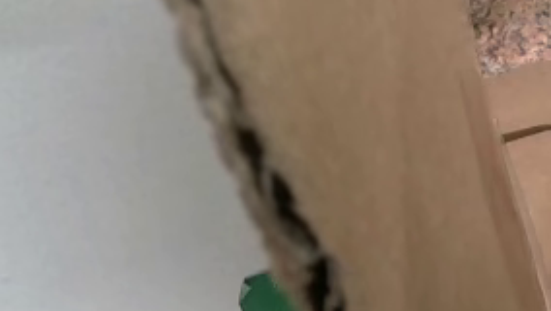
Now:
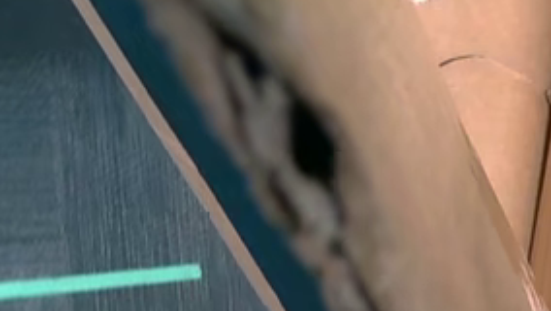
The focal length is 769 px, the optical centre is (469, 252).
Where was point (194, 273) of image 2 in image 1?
out of view
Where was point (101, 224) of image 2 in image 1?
hidden
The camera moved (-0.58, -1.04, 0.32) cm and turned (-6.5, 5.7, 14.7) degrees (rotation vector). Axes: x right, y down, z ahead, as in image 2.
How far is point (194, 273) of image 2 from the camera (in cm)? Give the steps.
Same point in image 1: out of view, so can't triangulate
Depth by eye ≈ 87.6 cm
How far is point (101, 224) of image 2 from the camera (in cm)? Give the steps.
Same point in image 1: hidden, so can't triangulate
Depth by eye ≈ 80.7 cm
